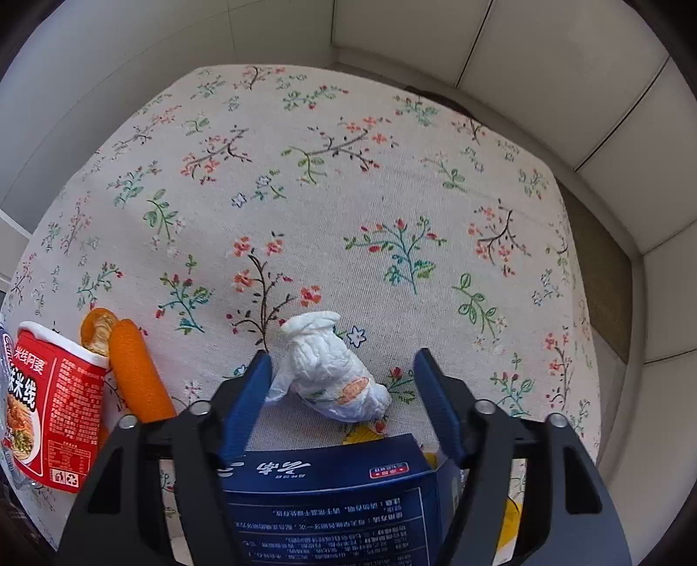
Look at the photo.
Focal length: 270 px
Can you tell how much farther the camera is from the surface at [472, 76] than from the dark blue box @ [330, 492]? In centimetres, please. 38.4 cm.
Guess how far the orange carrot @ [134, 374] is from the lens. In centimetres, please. Somewhere near 9.6 cm.
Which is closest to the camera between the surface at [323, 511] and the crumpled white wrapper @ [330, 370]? Should be the surface at [323, 511].
